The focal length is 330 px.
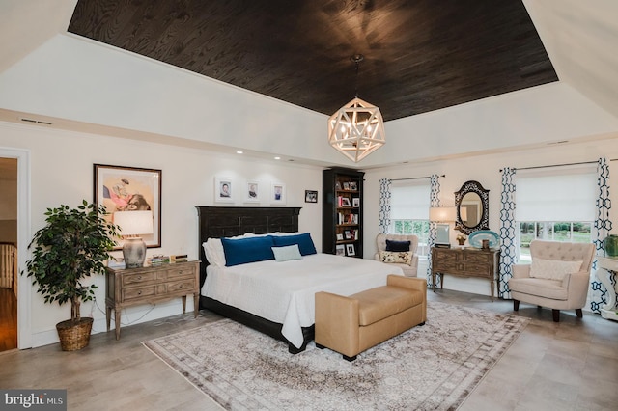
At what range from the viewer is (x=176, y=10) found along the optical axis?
2.63 m

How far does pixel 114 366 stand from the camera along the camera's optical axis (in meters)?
3.02

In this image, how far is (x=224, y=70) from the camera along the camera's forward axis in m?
3.83

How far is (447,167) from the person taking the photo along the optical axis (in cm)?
607

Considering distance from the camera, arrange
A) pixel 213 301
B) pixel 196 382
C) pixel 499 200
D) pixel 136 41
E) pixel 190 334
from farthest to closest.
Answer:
pixel 499 200, pixel 213 301, pixel 190 334, pixel 136 41, pixel 196 382

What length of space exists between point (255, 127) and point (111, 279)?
2.73 m

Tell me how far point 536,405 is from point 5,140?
17.5 ft

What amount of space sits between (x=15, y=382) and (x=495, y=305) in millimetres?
5739

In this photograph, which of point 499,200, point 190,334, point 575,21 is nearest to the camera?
point 575,21

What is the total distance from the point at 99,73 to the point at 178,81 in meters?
0.80

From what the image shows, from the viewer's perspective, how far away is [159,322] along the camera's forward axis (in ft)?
13.9

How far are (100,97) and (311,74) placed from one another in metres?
2.32

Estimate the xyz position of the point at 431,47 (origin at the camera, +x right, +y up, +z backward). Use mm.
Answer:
(1228, 1587, -3285)

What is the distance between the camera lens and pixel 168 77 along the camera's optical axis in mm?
3826

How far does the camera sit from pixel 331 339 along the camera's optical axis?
3.18 meters

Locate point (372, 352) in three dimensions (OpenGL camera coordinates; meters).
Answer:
(0.63, -1.48, -3.28)

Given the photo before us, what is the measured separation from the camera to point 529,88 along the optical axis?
4.38 m

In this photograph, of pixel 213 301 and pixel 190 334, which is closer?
pixel 190 334

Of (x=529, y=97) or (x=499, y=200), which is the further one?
(x=499, y=200)

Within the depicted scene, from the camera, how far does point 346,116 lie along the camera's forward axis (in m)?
3.22

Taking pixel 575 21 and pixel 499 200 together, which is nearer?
pixel 575 21

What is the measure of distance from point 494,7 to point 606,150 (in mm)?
3348

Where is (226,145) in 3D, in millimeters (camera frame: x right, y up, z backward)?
(-1158, 846, -4582)
